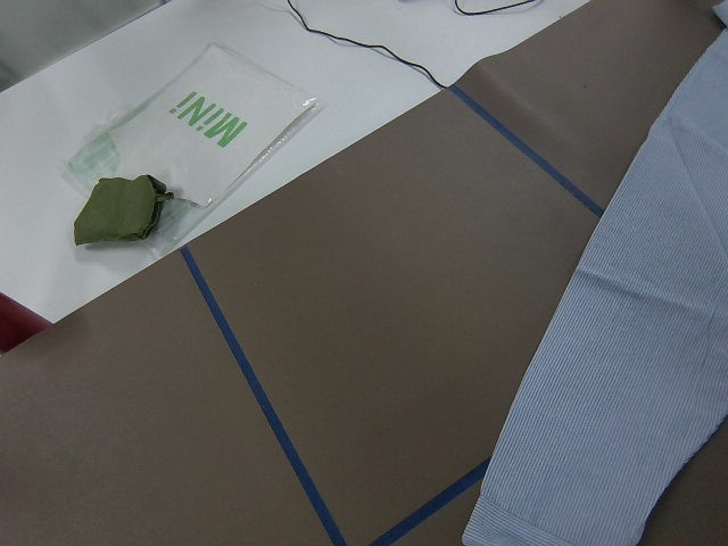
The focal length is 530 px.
### Which is the closer of the two, the green pouch at (118, 211) or the spot at (420, 216)?
spot at (420, 216)

### Report the depth value at the spot at (164, 198). Report lengths in cm. Digits only.
80.9

### distance camera the spot at (373, 504)
Report lengths in cm. Digits only.
46.5

### Depth reading at the spot at (3, 402) in cm? Digits only.
58.0

### In the actual world, the spot at (672, 395) is how far from the spot at (164, 198) in cm? Digits only.
70.9

